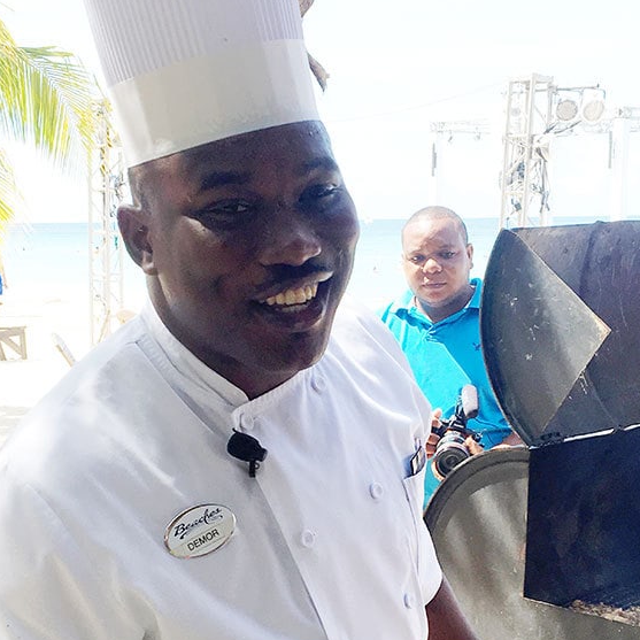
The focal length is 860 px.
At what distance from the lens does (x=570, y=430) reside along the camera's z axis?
2.16 metres

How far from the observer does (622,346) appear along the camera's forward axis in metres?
2.28

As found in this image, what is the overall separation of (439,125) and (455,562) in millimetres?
15556

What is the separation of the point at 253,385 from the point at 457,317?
8.24 feet

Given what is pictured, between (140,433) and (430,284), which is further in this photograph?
(430,284)

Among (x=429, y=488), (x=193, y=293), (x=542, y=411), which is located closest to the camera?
(x=193, y=293)

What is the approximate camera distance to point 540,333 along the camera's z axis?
209cm

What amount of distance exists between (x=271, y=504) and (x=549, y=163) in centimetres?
884

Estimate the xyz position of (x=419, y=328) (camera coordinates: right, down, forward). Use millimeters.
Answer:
(408, 33, 3523)

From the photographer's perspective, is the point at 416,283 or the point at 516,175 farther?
the point at 516,175

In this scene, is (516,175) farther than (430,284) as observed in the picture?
Yes

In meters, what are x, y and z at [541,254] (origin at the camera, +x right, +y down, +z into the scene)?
(0.54, -0.16, 2.11)

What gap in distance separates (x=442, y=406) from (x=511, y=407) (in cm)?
123

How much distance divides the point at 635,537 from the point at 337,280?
5.90 feet

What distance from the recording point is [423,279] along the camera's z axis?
355 cm

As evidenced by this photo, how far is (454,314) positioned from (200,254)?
8.79 ft

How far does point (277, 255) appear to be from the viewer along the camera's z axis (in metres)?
0.90

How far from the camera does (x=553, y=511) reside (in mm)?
2193

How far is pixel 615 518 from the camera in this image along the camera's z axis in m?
2.34

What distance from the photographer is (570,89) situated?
8906 millimetres

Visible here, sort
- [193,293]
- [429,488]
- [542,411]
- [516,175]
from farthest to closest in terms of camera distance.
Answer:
1. [516,175]
2. [429,488]
3. [542,411]
4. [193,293]

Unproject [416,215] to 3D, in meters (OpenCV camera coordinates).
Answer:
(0.42, -0.45, 3.74)

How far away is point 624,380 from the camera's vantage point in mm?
2307
